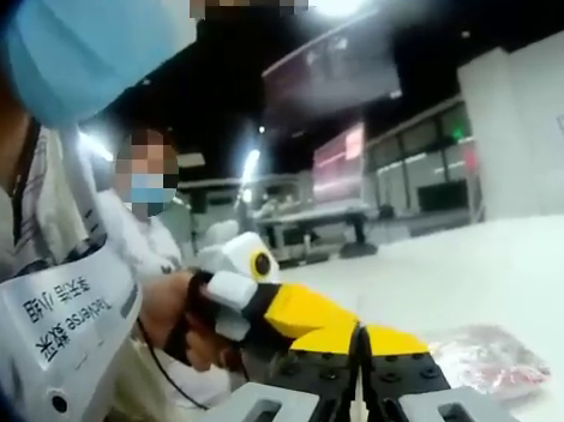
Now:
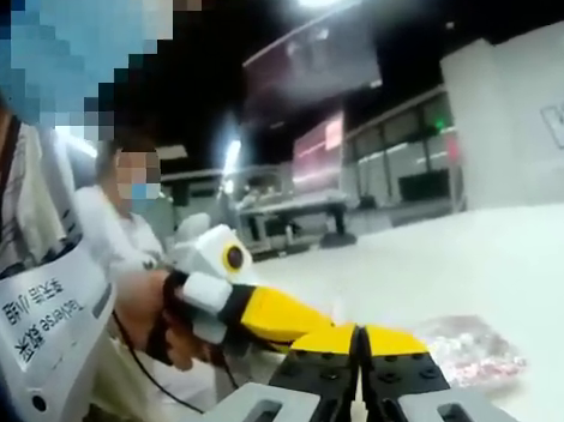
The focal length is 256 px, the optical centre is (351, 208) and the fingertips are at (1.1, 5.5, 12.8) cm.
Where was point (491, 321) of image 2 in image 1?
[514, 331]
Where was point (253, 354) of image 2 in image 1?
[276, 361]
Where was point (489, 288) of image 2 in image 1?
[510, 298]
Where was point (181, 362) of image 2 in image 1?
[199, 364]
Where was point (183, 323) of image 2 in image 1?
[204, 323]
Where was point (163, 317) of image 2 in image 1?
[186, 318]
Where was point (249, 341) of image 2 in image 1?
[271, 341]
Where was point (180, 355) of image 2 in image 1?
[198, 356]
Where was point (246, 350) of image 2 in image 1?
[273, 357]
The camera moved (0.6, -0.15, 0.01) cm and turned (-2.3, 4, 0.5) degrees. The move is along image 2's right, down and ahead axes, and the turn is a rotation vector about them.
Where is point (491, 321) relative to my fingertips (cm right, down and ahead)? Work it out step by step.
In image 1: (514, 331)
Lens distortion: too large to triangulate
Depth by eye ≈ 17.3 cm
Right of the camera ≈ 11.5 cm
Down from the camera ≈ 9.3 cm
From the fingertips = (right, down, depth) − fingertips = (11.5, 9.3, 17.3) − (1.1, 5.5, 12.8) = (10.4, 3.8, 4.5) cm
Would closing now pinch that exact spot? no
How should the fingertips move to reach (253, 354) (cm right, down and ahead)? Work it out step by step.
In image 1: (276, 361)
Lens distortion: too large to triangulate
Depth by eye ≈ 14.4 cm
Right of the camera ≈ -6.6 cm
Down from the camera ≈ 9.9 cm
From the fingertips = (right, down, depth) − fingertips = (-6.6, 9.9, 14.4) − (1.1, 5.5, 12.8) = (-7.7, 4.4, 1.6) cm
Would closing now pinch that exact spot? no
